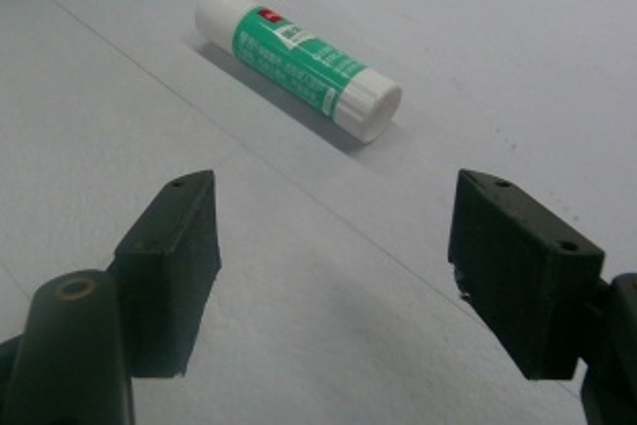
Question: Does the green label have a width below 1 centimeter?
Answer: No.

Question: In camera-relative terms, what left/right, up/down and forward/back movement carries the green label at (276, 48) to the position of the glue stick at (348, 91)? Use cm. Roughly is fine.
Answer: 3 right, 2 down and 1 back

